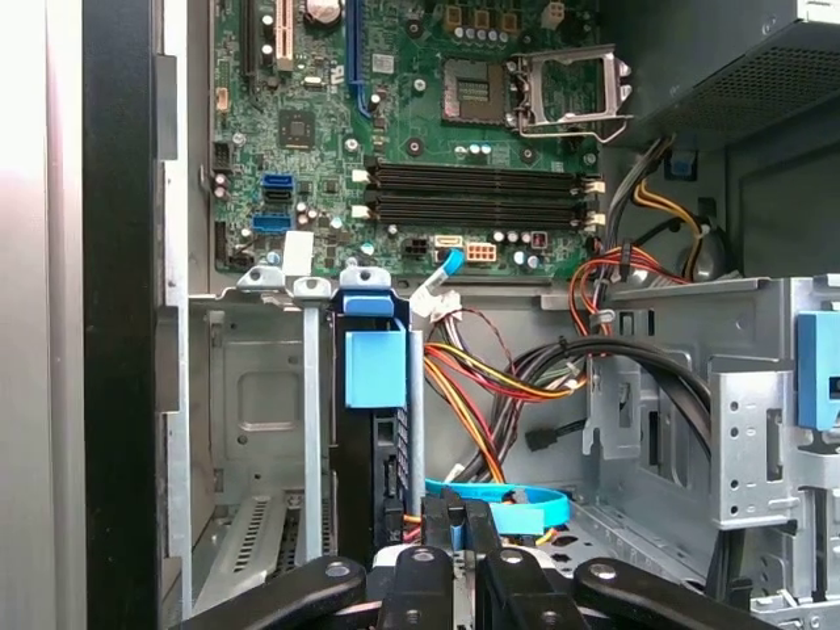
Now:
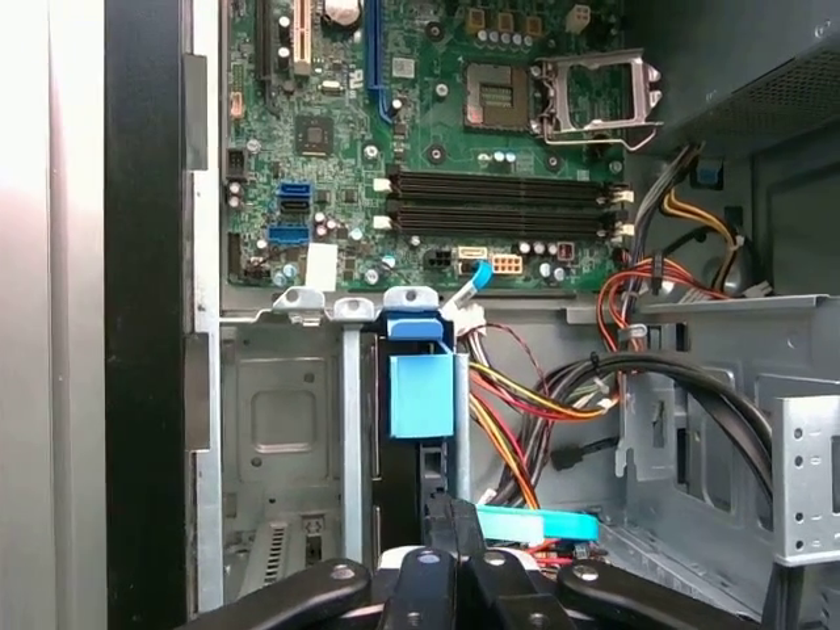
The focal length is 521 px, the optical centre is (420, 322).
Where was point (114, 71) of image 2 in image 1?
[91, 70]
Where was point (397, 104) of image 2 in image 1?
[375, 99]
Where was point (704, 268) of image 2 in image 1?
[678, 257]
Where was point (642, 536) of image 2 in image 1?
[611, 513]
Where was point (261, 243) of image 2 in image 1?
[246, 231]
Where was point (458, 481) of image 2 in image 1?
[413, 449]
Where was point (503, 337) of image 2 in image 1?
[476, 322]
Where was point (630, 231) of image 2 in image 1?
[601, 221]
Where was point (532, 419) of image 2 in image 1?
[503, 400]
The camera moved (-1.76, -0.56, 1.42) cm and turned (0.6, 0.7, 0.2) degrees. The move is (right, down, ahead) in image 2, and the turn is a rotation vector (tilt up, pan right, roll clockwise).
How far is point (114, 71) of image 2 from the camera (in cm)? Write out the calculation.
Same point in image 1: (91, 70)
Lens distortion: small
Without the rotation = (91, 70) rotated by (-0.6, -0.7, -0.2) degrees = (83, 76)
Disparity in x = 83 − 114 = -31 px
Pixels from centre = 83 − 420 = -337 px
Depth = (focal length × move right − pixels from centre × move ahead) ÷ disparity = (521 × (-1.76) − (-337) × 1.42) ÷ (-31) = (-916.96 − (-478.54)) ÷ (-31) = -438.42 ÷ (-31) = 14.1 cm
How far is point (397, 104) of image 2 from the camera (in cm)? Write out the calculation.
Same point in image 1: (375, 99)
Lens distortion: small
Without the rotation = (375, 99) rotated by (-0.6, -0.7, -0.2) degrees = (368, 105)
Disparity in x = 368 − 397 = -29 px
Pixels from centre = 368 − 420 = -52 px
Depth = (focal length × move right − pixels from centre × move ahead) ÷ disparity = (521 × (-1.76) − (-52) × 1.42) ÷ (-29) = (-916.96 − (-73.84)) ÷ (-29) = -843.12 ÷ (-29) = 29.1 cm
